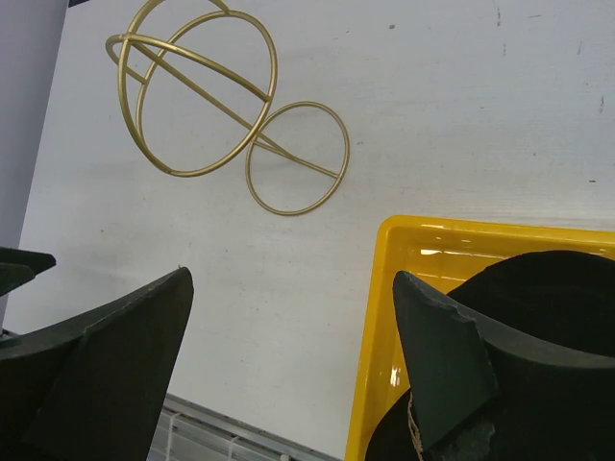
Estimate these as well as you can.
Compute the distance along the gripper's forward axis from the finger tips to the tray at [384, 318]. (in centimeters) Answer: About 7.9cm
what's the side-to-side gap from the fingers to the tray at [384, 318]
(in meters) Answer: Right: 0.077m
